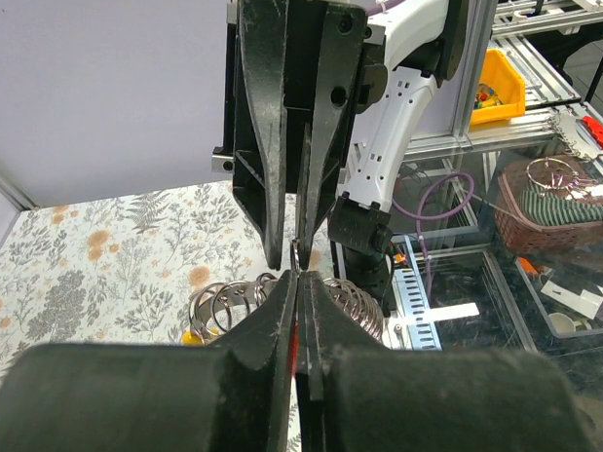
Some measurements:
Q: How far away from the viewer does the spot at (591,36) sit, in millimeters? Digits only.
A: 1149
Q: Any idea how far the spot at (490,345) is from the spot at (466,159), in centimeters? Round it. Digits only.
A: 40
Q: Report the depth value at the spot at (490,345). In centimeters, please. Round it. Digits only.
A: 53
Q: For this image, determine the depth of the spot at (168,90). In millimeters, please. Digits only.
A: 730
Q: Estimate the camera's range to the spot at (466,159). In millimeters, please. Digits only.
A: 779
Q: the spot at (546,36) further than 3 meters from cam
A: No
